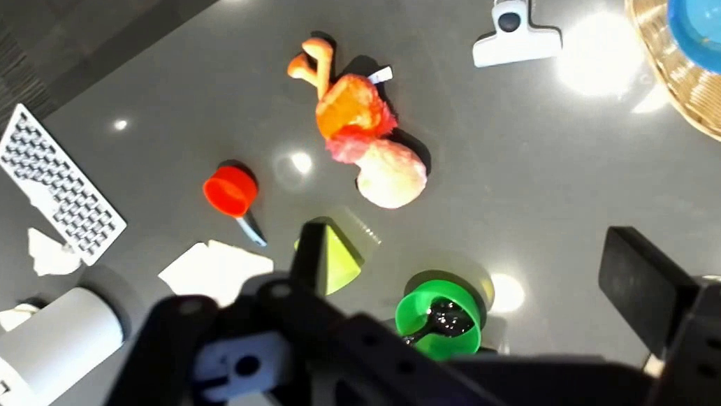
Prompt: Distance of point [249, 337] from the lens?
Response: Approx. 11.2cm.

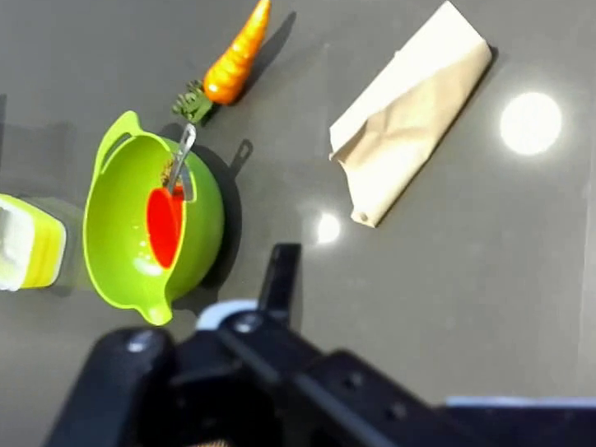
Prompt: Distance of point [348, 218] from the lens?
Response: Approx. 56.6cm.

